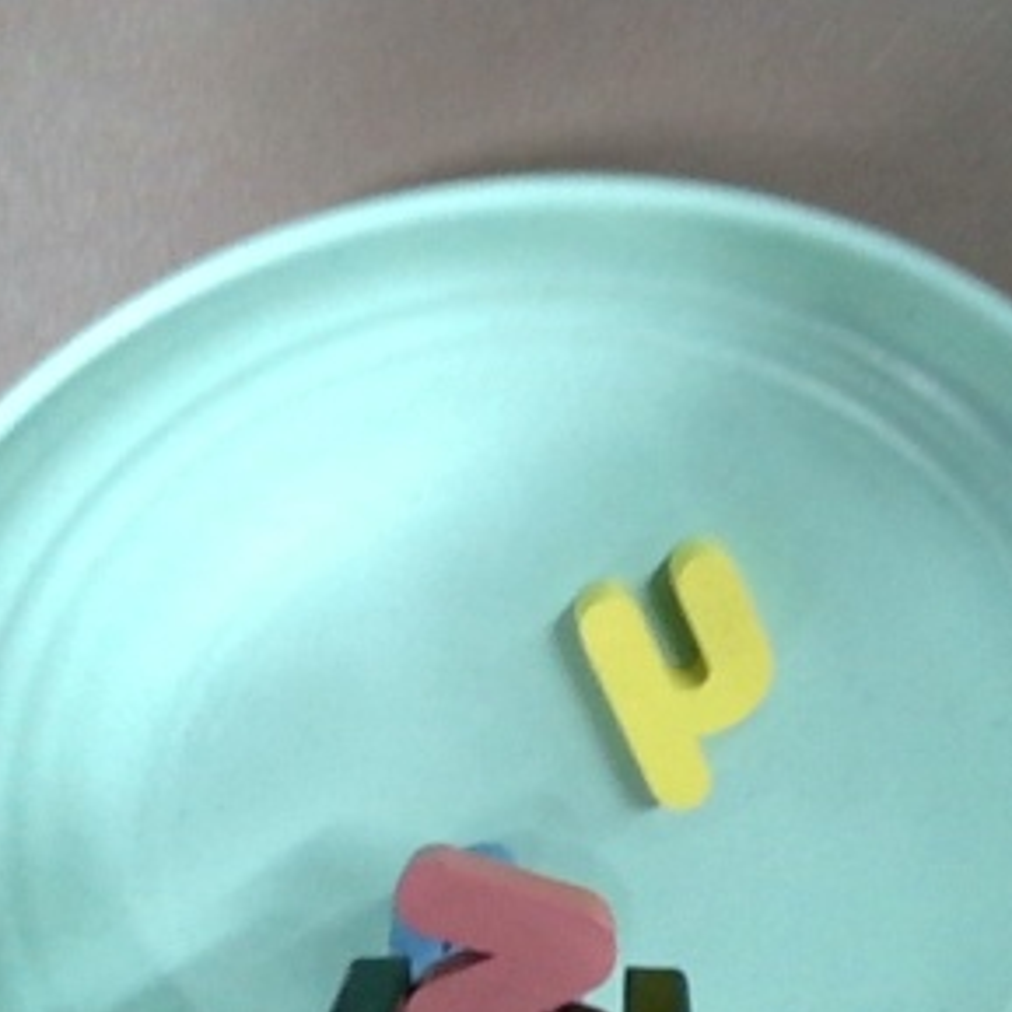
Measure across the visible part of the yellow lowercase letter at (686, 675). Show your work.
True span ≈ 2.4 cm
Edges: (611, 712), (769, 636)
Span in the image = √((769 - 611)² + (712 - 636)²) = 175 px
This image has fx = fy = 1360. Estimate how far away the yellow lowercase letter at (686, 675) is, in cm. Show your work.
Distance from the camera = focal length · true span / span in the image = 1360 · 2.4 / 175 = 18.7 cm
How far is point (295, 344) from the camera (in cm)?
17.0
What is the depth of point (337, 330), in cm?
17.0
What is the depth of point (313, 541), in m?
0.185
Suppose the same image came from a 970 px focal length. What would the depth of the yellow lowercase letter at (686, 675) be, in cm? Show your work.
Distance from the camera = focal length · true span / span in the image = 970 · 2.4 / 175 = 13.3 cm
